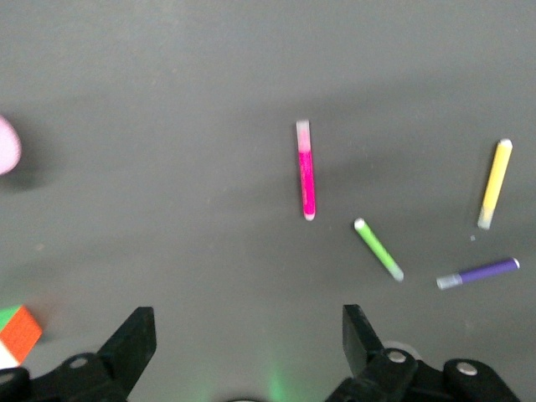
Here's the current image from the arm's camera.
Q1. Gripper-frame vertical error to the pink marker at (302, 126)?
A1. 13.8 centimetres up

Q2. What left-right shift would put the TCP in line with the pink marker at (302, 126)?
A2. 4.9 centimetres right

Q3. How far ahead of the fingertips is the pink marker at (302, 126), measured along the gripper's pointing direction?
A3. 24.8 centimetres

